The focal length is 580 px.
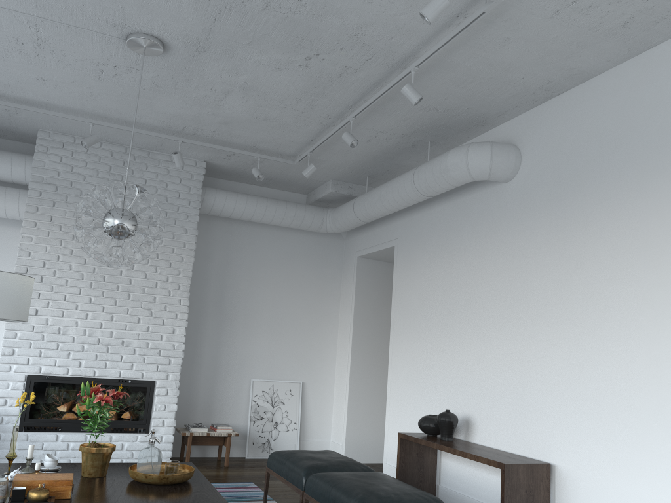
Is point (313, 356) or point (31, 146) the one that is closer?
point (31, 146)

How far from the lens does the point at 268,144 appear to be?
574 cm

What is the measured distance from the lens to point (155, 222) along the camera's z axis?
3658 millimetres

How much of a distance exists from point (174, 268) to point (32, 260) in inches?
52.3

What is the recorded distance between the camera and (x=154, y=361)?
19.3ft

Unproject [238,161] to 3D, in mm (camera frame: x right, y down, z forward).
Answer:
(-1060, -981, 6329)

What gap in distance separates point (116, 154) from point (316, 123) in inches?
89.4

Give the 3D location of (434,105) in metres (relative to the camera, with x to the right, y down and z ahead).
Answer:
(0.78, -1.16, 4.61)

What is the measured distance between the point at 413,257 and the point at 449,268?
0.68 metres

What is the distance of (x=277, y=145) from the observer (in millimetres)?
5764

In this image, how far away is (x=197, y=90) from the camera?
15.3 ft

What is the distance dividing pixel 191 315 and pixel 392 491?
12.9 ft

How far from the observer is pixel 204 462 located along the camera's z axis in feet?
20.4

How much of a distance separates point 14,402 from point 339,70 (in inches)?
165

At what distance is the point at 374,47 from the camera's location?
150 inches

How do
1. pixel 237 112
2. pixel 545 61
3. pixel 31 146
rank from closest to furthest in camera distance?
pixel 545 61, pixel 237 112, pixel 31 146

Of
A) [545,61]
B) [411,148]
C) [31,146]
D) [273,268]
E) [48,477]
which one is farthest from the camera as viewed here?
[273,268]

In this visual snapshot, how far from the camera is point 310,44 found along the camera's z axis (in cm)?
385

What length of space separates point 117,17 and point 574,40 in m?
2.86

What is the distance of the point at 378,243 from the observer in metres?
6.68

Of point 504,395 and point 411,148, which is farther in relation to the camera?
point 411,148

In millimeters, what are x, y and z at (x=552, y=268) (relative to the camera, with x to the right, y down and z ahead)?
(1535, 118, 4120)

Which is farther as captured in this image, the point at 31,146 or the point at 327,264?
the point at 327,264
